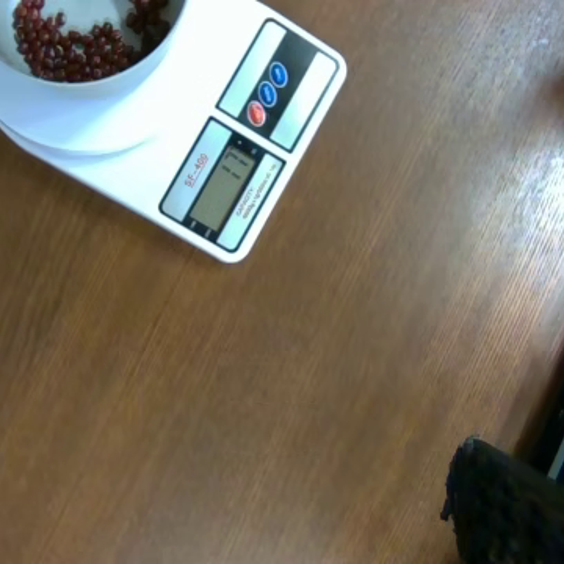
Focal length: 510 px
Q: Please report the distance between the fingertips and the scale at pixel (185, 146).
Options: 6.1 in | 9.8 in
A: 9.8 in
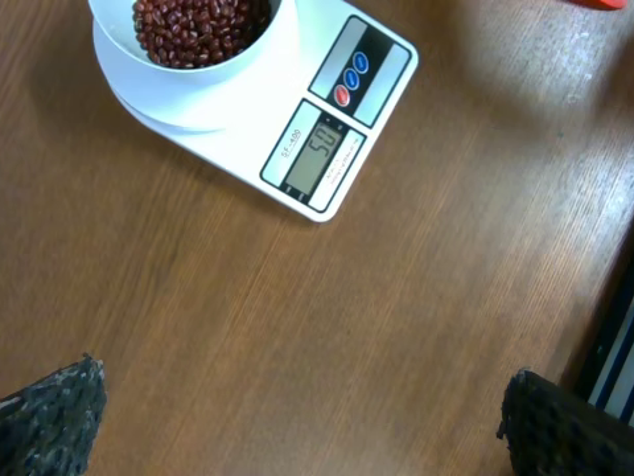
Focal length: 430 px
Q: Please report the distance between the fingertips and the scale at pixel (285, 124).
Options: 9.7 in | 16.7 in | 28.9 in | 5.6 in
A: 9.7 in
